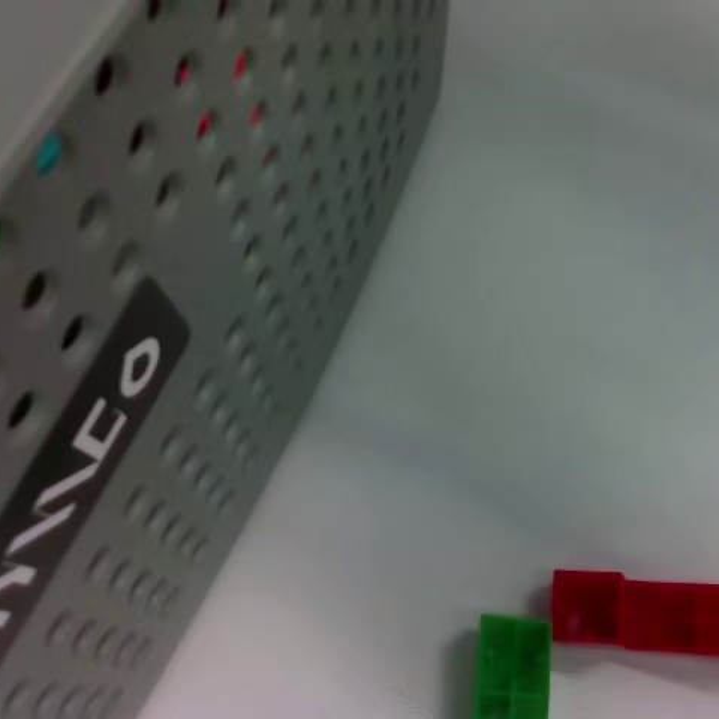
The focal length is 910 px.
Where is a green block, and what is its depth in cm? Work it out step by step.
Position in the image: (514, 644)
Opposite edges: (479, 666), (549, 669)
Size in the image = sqrt((549 - 479)^2 + (669 - 666)^2) = 70 px
Actual size ≈ 1.5 cm
Depth = focal length * actual size / size in the image = 910 * 1.5 / 70 = 19.5 cm
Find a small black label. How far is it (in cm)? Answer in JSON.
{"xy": [60, 487], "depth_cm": 11.4}
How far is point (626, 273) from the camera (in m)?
0.24
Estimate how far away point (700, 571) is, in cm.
21.7
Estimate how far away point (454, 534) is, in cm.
21.7
